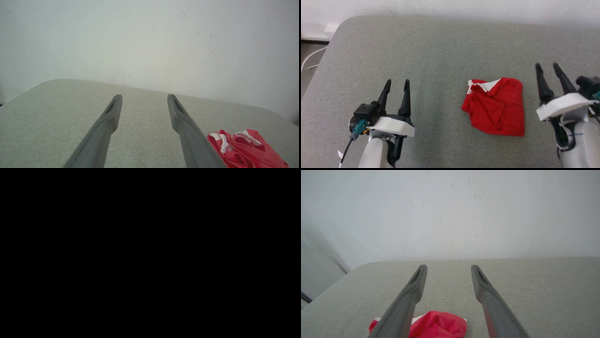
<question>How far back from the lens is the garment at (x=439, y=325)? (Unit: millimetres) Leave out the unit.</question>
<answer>194</answer>
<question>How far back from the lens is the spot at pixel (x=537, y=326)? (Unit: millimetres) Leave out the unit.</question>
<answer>186</answer>
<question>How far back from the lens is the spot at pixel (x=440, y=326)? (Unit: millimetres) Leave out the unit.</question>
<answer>193</answer>
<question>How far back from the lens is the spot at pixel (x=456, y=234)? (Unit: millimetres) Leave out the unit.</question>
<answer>531</answer>
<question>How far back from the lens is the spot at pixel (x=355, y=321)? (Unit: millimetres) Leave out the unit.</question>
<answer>275</answer>
